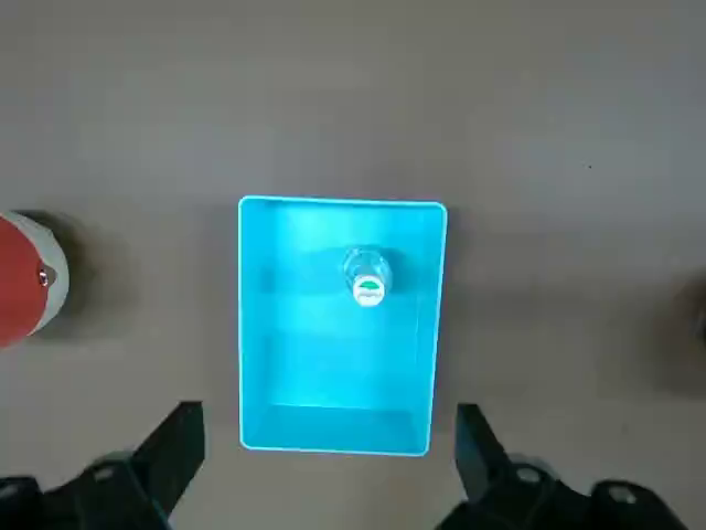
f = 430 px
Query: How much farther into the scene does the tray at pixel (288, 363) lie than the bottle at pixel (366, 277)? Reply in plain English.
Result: Something like 0.202 metres.
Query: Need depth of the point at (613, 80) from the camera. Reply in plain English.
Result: About 0.561 metres.
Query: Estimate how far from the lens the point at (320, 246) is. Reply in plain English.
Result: The camera is 0.602 metres from the point at (320, 246).
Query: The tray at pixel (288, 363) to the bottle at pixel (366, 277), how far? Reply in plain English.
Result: roughly 0.264 metres
